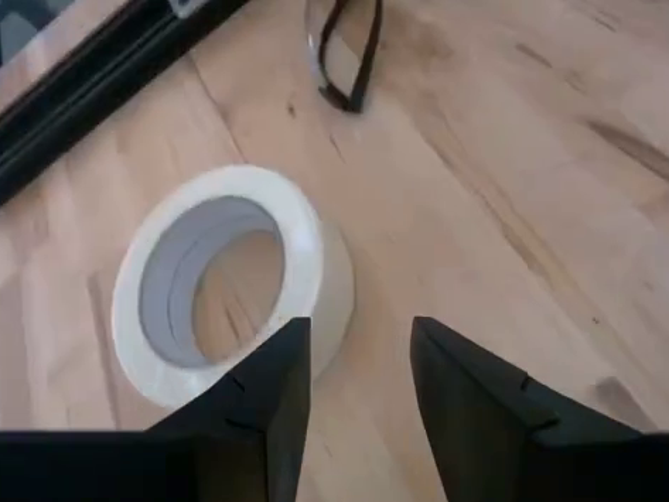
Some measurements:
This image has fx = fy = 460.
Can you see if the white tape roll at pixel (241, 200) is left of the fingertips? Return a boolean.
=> True
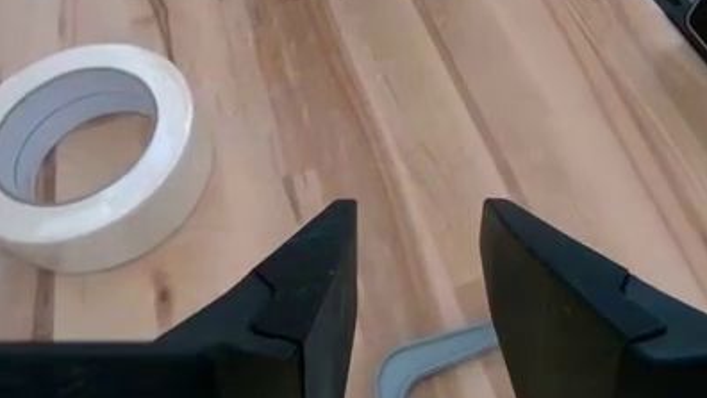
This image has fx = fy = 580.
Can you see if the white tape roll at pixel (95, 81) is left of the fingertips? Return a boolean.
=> True
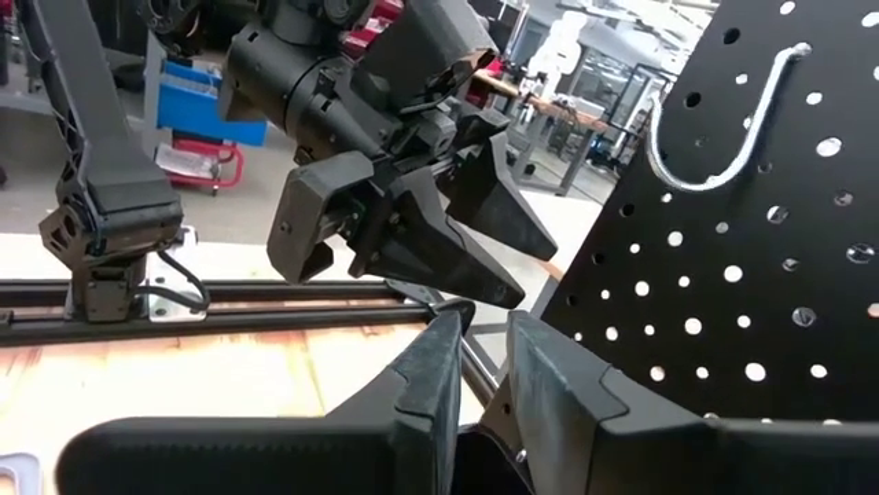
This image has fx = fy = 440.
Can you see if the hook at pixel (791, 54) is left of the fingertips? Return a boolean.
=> False
